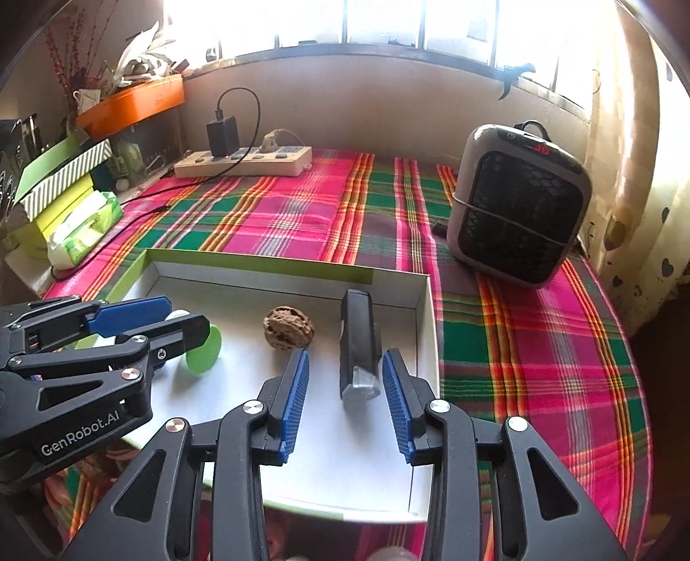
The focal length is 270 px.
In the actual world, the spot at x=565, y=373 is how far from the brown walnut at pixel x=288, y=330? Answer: 0.215 m
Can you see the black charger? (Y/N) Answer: Y
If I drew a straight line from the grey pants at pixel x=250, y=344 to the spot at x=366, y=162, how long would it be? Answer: This photo doesn't show any grey pants.
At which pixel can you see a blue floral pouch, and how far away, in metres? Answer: The camera can't see the blue floral pouch from here.
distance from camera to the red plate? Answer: I can't see the red plate here.
